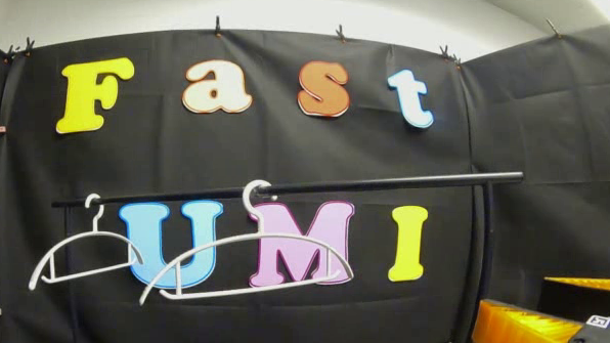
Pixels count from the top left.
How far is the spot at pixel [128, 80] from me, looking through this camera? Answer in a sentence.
Measured from the camera, the spot at pixel [128, 80] is 39.9 inches away.

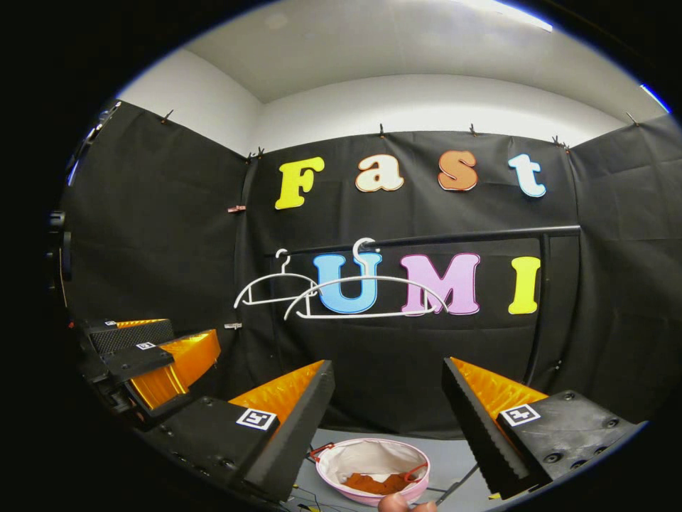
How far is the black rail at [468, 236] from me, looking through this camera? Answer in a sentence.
Measured from the camera, the black rail at [468, 236] is 13.2 inches away.

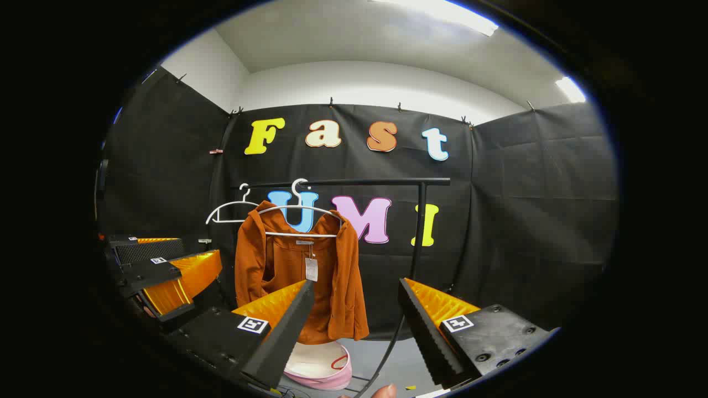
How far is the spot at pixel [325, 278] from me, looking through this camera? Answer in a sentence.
Measured from the camera, the spot at pixel [325, 278] is 22.2 inches away.

